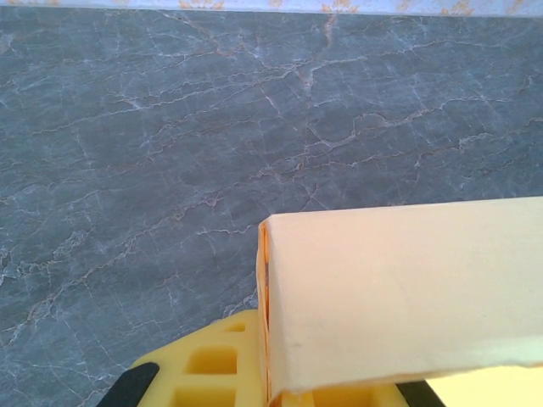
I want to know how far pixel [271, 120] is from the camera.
26 cm
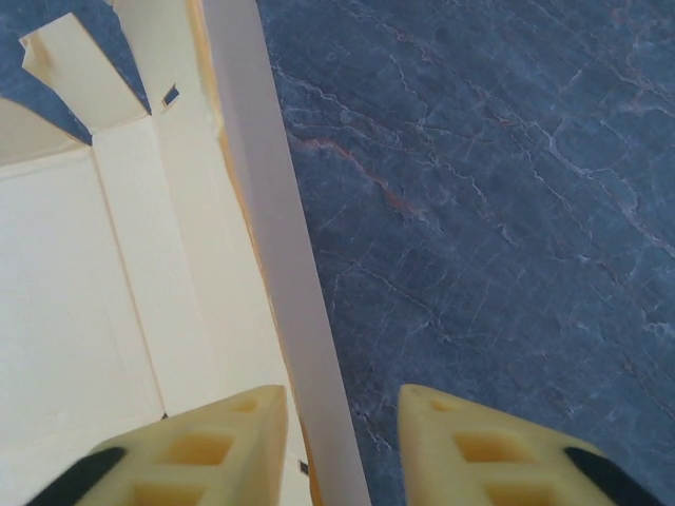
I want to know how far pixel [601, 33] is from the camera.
28 cm
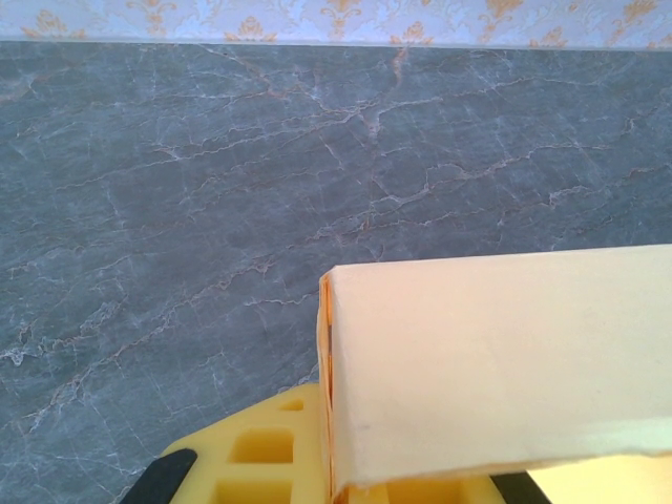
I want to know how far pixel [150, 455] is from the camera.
19 cm
